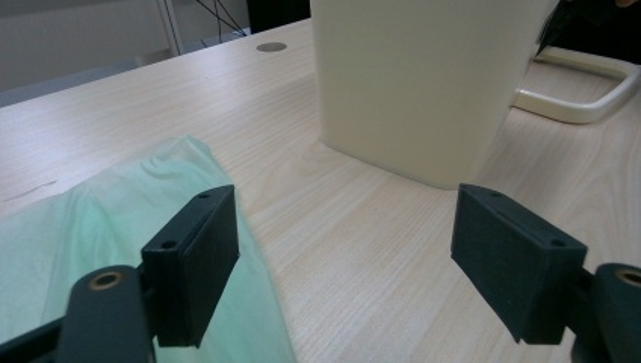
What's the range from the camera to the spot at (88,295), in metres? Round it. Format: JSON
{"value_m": 0.06}
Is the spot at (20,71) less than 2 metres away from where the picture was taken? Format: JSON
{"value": true}
